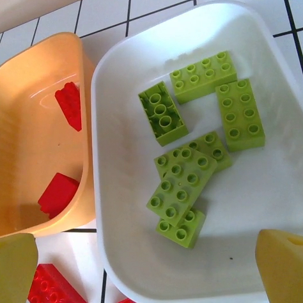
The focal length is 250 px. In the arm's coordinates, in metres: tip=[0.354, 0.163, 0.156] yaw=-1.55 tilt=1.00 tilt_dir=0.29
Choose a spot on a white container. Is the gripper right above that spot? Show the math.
White container: pixel (293, 181)
Spot straight below the gripper: (211, 265)
Gap right in the image ≈ 0.075 m
Gap up in the image ≈ 0.058 m
Image right, in the arm's axes = (cos(yaw), sin(yaw)) = (cos(-1.55), sin(-1.55)) = (0.021, -1.000)
Image up, in the arm's axes = (-sin(yaw), cos(yaw)) = (1.000, 0.021)
Move = gap right × image right + gap up × image up = 0.075 × (0.021, -1.000) + 0.058 × (1.000, 0.021) = (0.060, -0.074) m
New position = tip + move = (0.354, 0.163) + (0.060, -0.074) = (0.414, 0.089) m
Distance to move = √(0.060² + (-0.074)²) = 0.095 m
Lined up (within 0.02 m)? 0.095 ≥ 0.02, so no
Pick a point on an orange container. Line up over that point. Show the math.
Orange container: pixel (6, 162)
Spot straight below the gripper: (211, 265)
Gap right in the image ≈ -0.241 m
Gap up in the image ≈ 0.132 m
Image right, in the arm's axes = (cos(yaw), sin(yaw)) = (cos(-1.55), sin(-1.55)) = (0.021, -1.000)
Image up, in the arm's axes = (-sin(yaw), cos(yaw)) = (1.000, 0.021)
Move = gap right × image right + gap up × image up = -0.241 × (0.021, -1.000) + 0.132 × (1.000, 0.021) = (0.127, 0.244) m
New position = tip + move = (0.354, 0.163) + (0.127, 0.244) = (0.481, 0.407) m
Distance to move = √(0.127² + 0.244²) = 0.275 m
Lined up already (within 0.02 m)? 0.275 ≥ 0.02, so no
